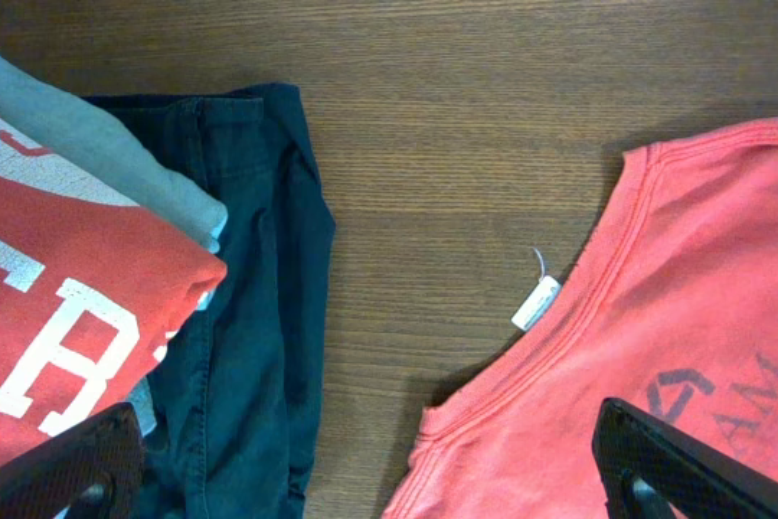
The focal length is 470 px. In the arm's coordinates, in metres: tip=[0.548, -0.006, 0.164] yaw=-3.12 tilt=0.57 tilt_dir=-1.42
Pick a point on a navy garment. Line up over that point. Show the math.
Navy garment: pixel (237, 376)
Where the gripper would land: (394, 354)
Offset right in the picture ~ -0.076 m
Offset up in the picture ~ -0.008 m
Picture right, in the arm's axes = (cos(yaw), sin(yaw)) = (cos(-3.12), sin(-3.12)) = (-1.000, -0.022)
Picture up, in the arm's axes = (-sin(yaw), cos(yaw)) = (0.022, -1.000)
Move = offset right * picture right + offset up * picture up = -0.076 * (-1.000, -0.022) + (-0.008) * (0.022, -1.000) = (0.076, 0.010) m
Goal = tip + move = (0.548, -0.006) + (0.076, 0.010) = (0.624, 0.004) m
Distance to move = sqrt(0.076**2 + 0.010**2) = 0.077 m
Lined up before the move (within 0.02 m)? 0.077 >= 0.02, so no
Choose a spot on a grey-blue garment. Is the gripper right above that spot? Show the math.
Grey-blue garment: pixel (48, 114)
Where the gripper would land: (394, 354)
Offset right in the picture ~ -0.153 m
Offset up in the picture ~ 0.111 m
Picture right, in the arm's axes = (cos(yaw), sin(yaw)) = (cos(-3.12), sin(-3.12)) = (-1.000, -0.022)
Picture up, in the arm's axes = (-sin(yaw), cos(yaw)) = (0.022, -1.000)
Move = offset right * picture right + offset up * picture up = -0.153 * (-1.000, -0.022) + 0.111 * (0.022, -1.000) = (0.155, -0.108) m
Goal = tip + move = (0.548, -0.006) + (0.155, -0.108) = (0.703, -0.114) m
Distance to move = sqrt(0.155**2 + (-0.108)**2) = 0.189 m
Lined up (within 0.02 m)? 0.189 >= 0.02, so no
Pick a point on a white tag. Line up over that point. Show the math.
White tag: pixel (540, 297)
Where the gripper would land: (394, 354)
Offset right in the picture ~ 0.083 m
Offset up in the picture ~ 0.033 m
Picture right, in the arm's axes = (cos(yaw), sin(yaw)) = (cos(-3.12), sin(-3.12)) = (-1.000, -0.022)
Picture up, in the arm's axes = (-sin(yaw), cos(yaw)) = (0.022, -1.000)
Move = offset right * picture right + offset up * picture up = 0.083 * (-1.000, -0.022) + 0.033 * (0.022, -1.000) = (-0.082, -0.035) m
Goal = tip + move = (0.548, -0.006) + (-0.082, -0.035) = (0.466, -0.041) m
Distance to move = sqrt((-0.082)**2 + (-0.035)**2) = 0.089 m
Lined up before the move (within 0.02 m)? 0.089 >= 0.02, so no
